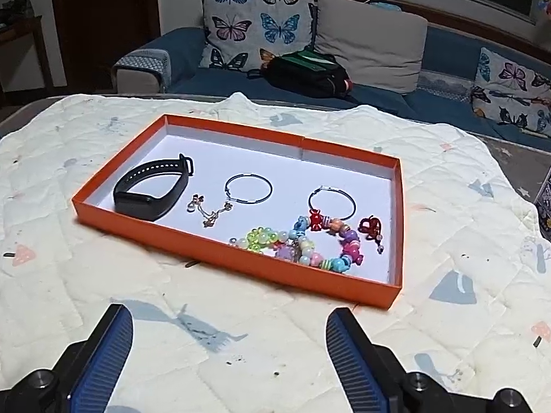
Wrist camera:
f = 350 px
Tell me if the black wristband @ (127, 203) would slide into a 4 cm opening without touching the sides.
No
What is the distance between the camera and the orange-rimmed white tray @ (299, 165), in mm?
Around 394 mm
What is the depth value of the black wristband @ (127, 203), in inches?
Around 12.6 in
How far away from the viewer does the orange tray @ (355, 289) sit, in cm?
Around 24.4 cm
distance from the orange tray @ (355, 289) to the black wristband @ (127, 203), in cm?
Around 21.7 cm
